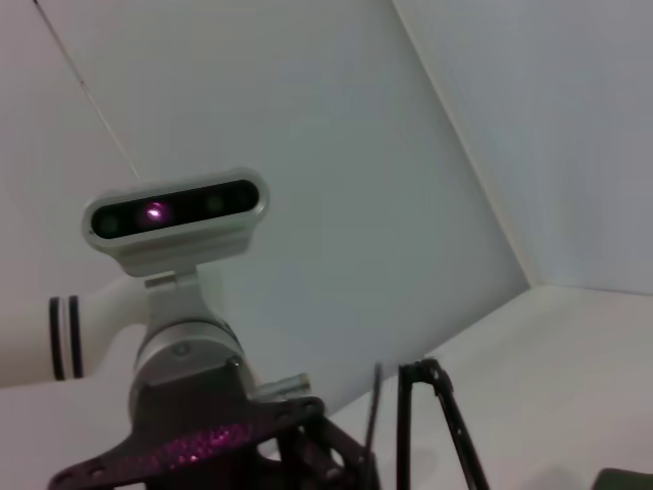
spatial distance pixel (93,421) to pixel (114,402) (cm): 2.9
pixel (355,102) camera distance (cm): 76.9
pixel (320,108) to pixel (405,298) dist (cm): 26.5
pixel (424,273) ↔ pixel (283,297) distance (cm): 19.6
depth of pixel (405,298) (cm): 80.5
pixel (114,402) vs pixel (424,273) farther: pixel (424,273)
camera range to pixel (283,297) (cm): 74.5
